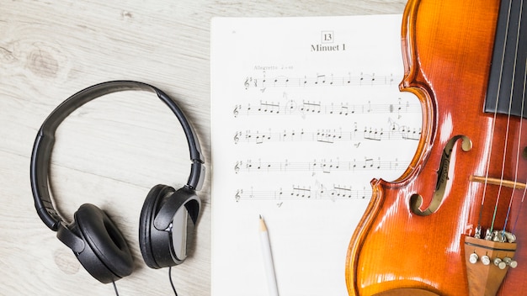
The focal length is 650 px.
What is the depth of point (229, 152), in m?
0.602
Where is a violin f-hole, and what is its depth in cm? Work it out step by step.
Pixel: (440, 178)
Edge pixels: (419, 215), (464, 135)
Apparent size = sqrt((464 - 419)**2 + (215 - 135)**2) = 92 px
True size ~ 7.3 cm
Depth = focal length * true size / apparent size = 650 * 7.3 / 92 = 51.6 cm
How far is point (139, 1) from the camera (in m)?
0.616
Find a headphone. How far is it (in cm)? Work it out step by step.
Pixel: (96, 225)
Edge pixels: (54, 111), (168, 266)
Apparent size = sqrt((168 - 54)**2 + (266 - 111)**2) = 192 px
True size ~ 16.6 cm
Depth = focal length * true size / apparent size = 650 * 16.6 / 192 = 56.2 cm
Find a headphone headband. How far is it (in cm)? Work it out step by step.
Pixel: (66, 111)
Edge pixels: (30, 165), (183, 116)
Apparent size = sqrt((183 - 30)**2 + (165 - 116)**2) = 161 px
True size ~ 14.4 cm
Depth = focal length * true size / apparent size = 650 * 14.4 / 161 = 58.1 cm
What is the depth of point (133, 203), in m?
0.612
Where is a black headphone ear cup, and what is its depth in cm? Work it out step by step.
Pixel: (149, 223)
Edge pixels: (146, 265), (157, 185)
Apparent size = sqrt((157 - 146)**2 + (265 - 185)**2) = 81 px
True size ~ 6.8 cm
Depth = focal length * true size / apparent size = 650 * 6.8 / 81 = 54.6 cm
